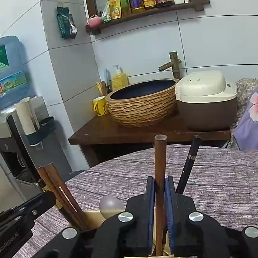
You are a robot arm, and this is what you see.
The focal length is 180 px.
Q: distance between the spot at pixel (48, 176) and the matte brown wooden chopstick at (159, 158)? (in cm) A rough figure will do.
17 cm

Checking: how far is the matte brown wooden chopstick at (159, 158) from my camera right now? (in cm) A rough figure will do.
11 cm

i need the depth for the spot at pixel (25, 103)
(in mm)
773 mm

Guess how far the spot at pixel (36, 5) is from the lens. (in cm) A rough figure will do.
72 cm

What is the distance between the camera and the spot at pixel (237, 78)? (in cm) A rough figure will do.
89 cm

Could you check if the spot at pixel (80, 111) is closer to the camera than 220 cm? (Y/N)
Y

